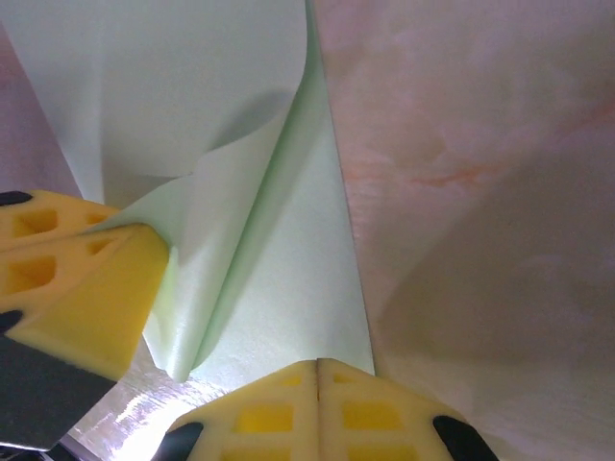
Give me the depth of the spot at (x=573, y=382). Roughly is fine. Answer: Maybe 7 centimeters.
What distance is the spot at (x=278, y=160) from the camera at? Roughly is fine. Answer: The depth is 8 centimeters.
i need the depth for the spot at (x=582, y=388)
Roughly is fine. Answer: Its depth is about 7 centimeters.
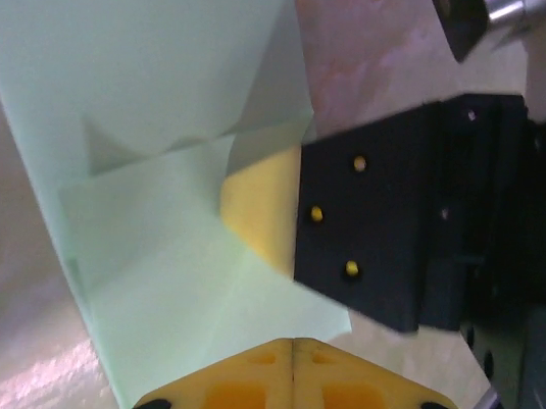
Give me the depth of the spot at (x=138, y=351). Roughly is fine. Answer: Maybe 12 centimeters.
What distance is the spot at (x=278, y=140) from the camera at? Roughly is fine. Answer: The depth is 15 centimeters.
i need the depth for the spot at (x=321, y=373)
Roughly is fine. Answer: Its depth is about 7 centimeters.
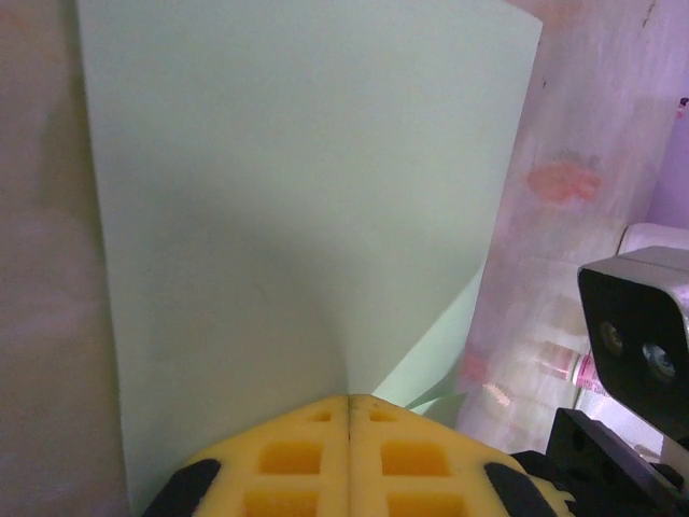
Give me the depth of the spot at (x=328, y=40). Roughly is fine. Answer: Maybe 7 centimeters.
What distance is the spot at (x=278, y=144) from the camera at? Roughly is fine. Answer: The depth is 6 centimeters.
i need the depth for the spot at (x=463, y=460)
Roughly is fine. Answer: Its depth is about 6 centimeters.
